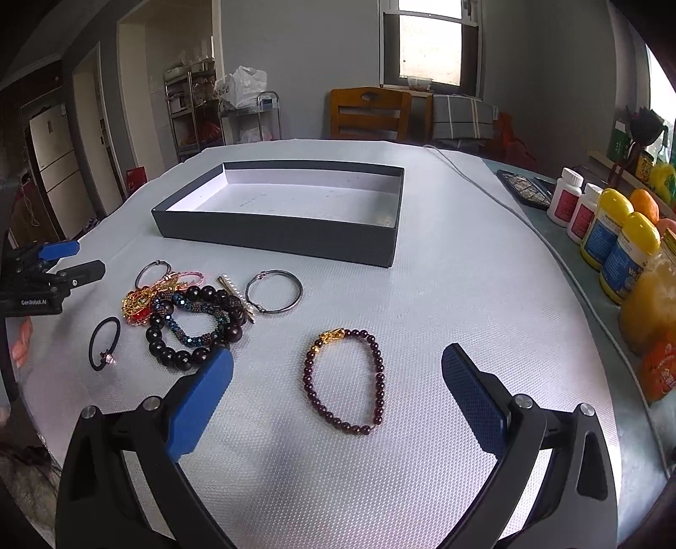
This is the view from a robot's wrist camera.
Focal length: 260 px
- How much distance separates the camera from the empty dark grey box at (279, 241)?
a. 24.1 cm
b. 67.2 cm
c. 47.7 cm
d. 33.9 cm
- a.
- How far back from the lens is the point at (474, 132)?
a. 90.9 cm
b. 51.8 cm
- a.
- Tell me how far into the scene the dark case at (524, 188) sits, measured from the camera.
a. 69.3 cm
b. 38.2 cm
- b.
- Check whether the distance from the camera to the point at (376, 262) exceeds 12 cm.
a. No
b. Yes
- b.
